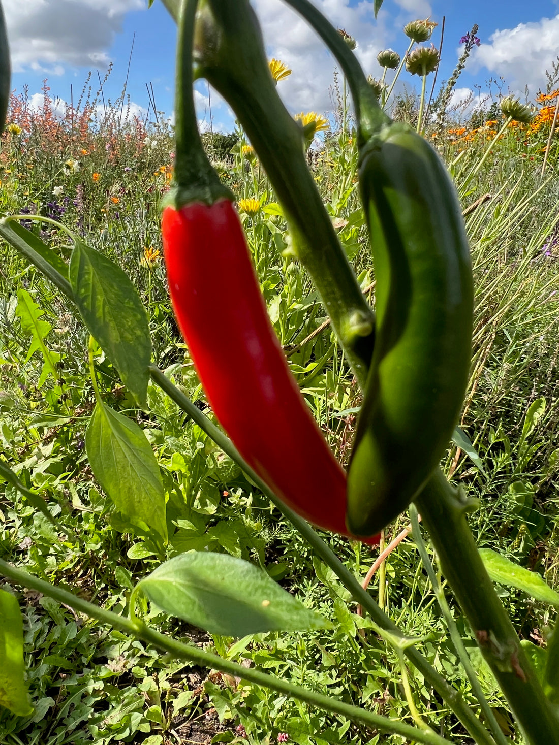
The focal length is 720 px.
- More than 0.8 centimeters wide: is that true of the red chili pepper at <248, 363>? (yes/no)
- yes
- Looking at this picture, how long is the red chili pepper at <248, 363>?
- It's about 8.4 centimeters long.
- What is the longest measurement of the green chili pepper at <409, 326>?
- 7.4 centimeters or so.
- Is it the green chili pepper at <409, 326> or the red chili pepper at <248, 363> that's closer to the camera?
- I'd say the green chili pepper.
